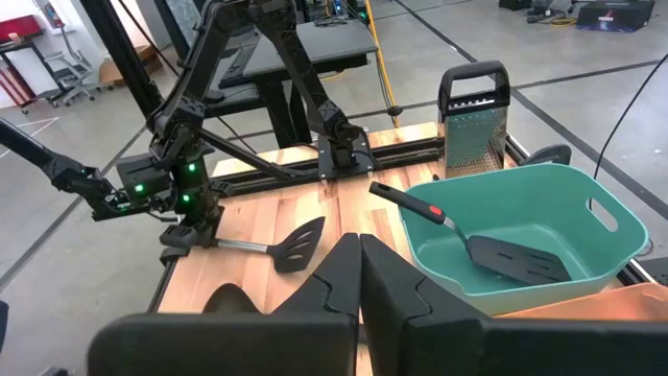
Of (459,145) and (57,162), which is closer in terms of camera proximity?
(459,145)

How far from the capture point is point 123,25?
0.609 metres

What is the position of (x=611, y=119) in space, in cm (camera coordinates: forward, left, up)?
(227.5, -190.3, 48.2)

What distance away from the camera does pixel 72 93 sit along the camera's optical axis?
5166 mm

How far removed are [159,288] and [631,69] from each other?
12.197 ft

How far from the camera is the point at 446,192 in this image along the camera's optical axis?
53.6cm

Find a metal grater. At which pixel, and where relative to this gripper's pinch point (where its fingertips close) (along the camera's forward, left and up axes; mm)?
[475,118], offset (481, -242, 145)

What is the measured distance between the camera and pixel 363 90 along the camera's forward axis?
342.8 cm

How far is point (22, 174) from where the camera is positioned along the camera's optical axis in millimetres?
3386

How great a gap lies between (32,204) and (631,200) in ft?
13.845

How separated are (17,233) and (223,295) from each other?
299.0 centimetres

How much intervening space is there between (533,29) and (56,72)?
6.708 m

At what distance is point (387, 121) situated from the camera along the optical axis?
2844mm

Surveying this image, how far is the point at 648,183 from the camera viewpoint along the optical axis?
1763 millimetres

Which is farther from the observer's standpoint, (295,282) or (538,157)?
(538,157)

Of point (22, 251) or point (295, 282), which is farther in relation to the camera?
point (22, 251)

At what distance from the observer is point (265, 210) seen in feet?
2.476

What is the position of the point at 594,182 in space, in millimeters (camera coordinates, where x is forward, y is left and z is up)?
(463, -364, 11)
